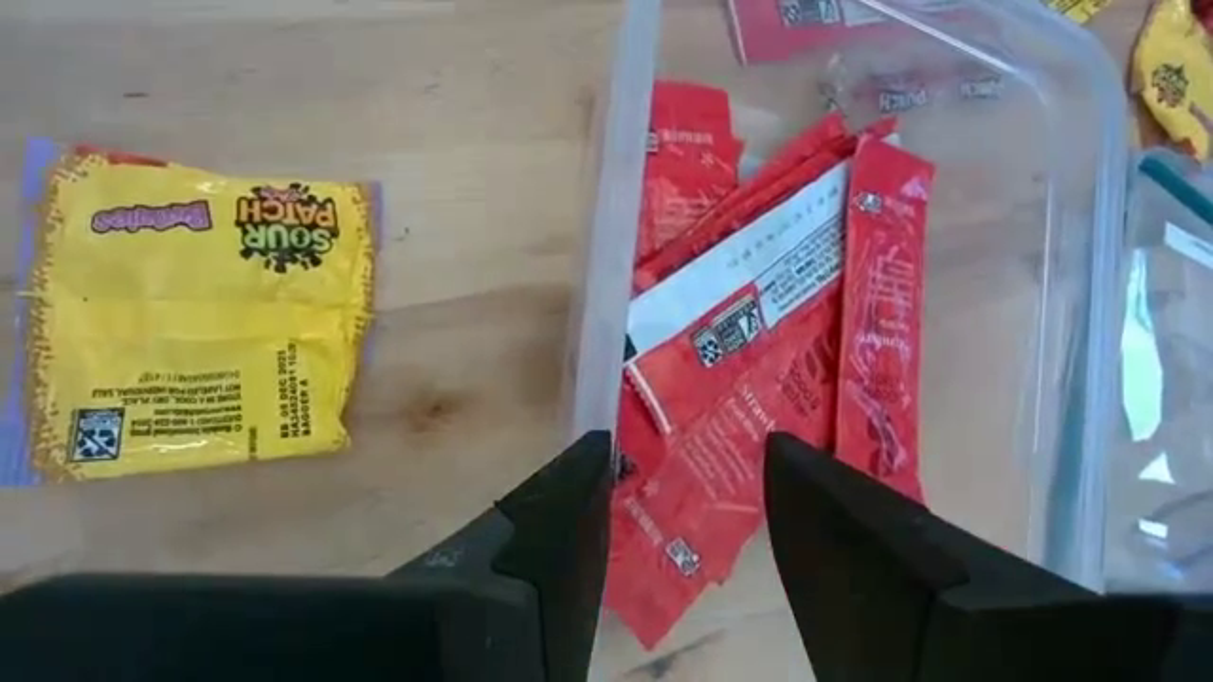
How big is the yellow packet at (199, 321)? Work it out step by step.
True span ≈ 7.5 cm
Edges: (199, 169), (199, 466)
Span in pixels = 466 − 169 = 297 px
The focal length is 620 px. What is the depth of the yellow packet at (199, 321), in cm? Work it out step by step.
Depth = focal length × true span ÷ span in pixels = 620 × 7.5 ÷ 297 = 15.7 cm
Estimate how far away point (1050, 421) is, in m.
0.30
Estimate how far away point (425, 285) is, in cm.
18.5
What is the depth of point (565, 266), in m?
0.20
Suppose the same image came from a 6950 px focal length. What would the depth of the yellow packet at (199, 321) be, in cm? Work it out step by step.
Depth = focal length × true span ÷ span in pixels = 6950 × 7.5 ÷ 297 = 175.5 cm
